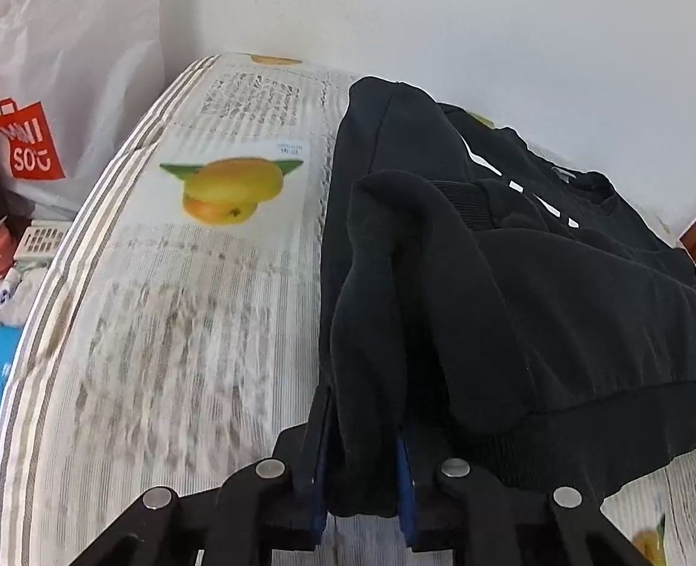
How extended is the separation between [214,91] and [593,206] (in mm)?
405

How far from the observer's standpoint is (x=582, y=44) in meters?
0.330

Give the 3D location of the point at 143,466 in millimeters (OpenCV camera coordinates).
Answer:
(-73, 63, 106)

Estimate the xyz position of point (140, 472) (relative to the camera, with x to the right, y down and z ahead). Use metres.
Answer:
(-0.074, 0.065, 0.104)

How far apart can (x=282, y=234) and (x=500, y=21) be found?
1.221 feet

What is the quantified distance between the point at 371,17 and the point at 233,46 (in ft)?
0.506

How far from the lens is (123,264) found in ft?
0.496

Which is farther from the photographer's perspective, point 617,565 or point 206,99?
point 206,99

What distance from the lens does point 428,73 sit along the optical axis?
15.04 inches

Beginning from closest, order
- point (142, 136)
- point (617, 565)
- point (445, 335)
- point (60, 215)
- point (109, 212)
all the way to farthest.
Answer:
point (617, 565), point (445, 335), point (109, 212), point (142, 136), point (60, 215)

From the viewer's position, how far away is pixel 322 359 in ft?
0.469

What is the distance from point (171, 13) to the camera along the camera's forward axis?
29.4 cm

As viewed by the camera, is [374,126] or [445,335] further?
[374,126]

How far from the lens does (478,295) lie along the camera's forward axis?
0.306 ft

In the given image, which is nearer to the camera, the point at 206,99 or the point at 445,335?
the point at 445,335

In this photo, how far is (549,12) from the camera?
0.306 m

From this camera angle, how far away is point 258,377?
0.464 feet

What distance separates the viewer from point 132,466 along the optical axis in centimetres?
10.4

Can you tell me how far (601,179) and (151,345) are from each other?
514 mm

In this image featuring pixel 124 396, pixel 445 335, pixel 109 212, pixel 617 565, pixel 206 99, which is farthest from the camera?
pixel 206 99

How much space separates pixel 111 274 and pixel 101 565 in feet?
0.442

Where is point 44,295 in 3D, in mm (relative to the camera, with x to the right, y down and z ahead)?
(-142, 3, 131)

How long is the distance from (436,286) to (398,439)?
4.0 cm
